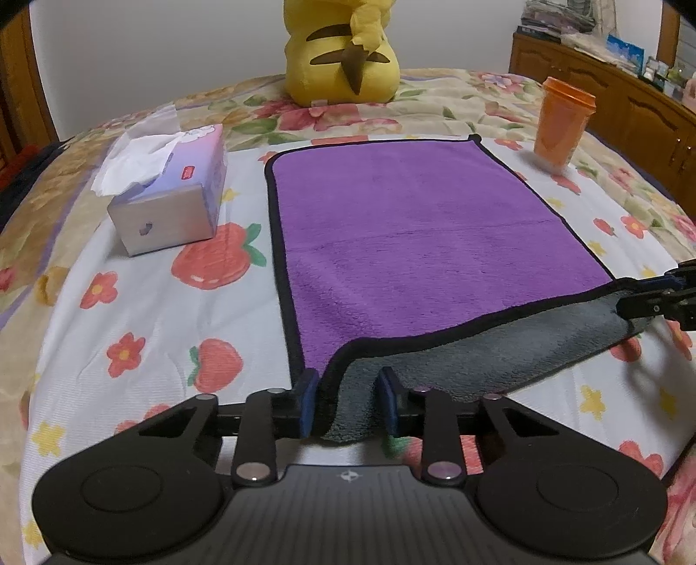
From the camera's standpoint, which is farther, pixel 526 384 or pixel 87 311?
pixel 87 311

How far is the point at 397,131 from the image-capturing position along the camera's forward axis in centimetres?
47.1

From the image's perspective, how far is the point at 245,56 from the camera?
1.130 m

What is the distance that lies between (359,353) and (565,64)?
5.961ft

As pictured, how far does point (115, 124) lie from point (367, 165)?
2.308 feet

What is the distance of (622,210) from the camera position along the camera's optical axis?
0.336 m

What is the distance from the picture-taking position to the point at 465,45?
1.287 meters

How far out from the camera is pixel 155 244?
24.4cm

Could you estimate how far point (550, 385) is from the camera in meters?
0.174

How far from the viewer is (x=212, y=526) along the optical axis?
42 millimetres

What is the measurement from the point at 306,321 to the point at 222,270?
8.6 cm

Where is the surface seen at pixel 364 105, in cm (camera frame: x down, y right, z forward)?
(-36.9, 2.5, 53.3)

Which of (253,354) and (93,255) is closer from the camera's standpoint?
(253,354)

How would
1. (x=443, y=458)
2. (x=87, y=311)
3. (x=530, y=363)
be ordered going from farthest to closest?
(x=87, y=311), (x=530, y=363), (x=443, y=458)

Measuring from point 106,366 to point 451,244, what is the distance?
0.278 meters

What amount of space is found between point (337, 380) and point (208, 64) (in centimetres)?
162.9

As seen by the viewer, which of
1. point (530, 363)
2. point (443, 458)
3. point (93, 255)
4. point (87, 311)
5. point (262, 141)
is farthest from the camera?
point (262, 141)

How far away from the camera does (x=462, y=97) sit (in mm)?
652

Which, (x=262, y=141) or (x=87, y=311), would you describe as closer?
(x=87, y=311)

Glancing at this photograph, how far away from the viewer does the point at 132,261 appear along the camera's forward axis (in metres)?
0.240

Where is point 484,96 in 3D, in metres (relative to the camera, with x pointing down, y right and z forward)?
(-0.543, 0.354, 0.680)

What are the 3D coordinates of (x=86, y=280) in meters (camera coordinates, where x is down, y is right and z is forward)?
(-0.018, -0.239, 0.221)

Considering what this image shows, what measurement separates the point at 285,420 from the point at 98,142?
750 millimetres
